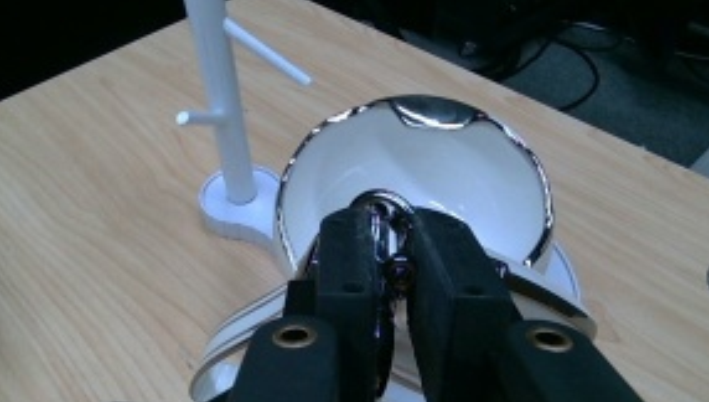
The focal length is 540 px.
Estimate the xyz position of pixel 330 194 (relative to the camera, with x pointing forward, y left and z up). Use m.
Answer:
(0.313, 0.014, 0.003)

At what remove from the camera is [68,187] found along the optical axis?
1.303 ft

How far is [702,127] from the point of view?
147.8cm

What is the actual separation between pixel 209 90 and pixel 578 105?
4.765 feet

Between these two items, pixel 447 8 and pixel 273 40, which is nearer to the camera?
pixel 273 40

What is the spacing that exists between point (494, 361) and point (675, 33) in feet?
5.138

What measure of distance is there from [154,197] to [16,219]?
0.318ft

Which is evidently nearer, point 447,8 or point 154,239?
point 154,239

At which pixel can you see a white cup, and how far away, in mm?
[412, 179], 310 mm

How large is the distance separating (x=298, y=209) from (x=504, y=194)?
0.348 feet

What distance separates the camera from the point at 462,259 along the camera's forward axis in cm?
8.8

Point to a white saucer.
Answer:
(234, 351)

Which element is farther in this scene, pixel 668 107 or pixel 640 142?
pixel 668 107

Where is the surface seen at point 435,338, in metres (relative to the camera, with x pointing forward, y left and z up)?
(0.083, -0.013, -0.022)

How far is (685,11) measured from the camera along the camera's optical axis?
1320 mm

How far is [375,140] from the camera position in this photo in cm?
29.8

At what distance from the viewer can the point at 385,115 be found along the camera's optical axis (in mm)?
278

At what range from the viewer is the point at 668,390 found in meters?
0.282

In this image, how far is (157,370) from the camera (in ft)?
0.958
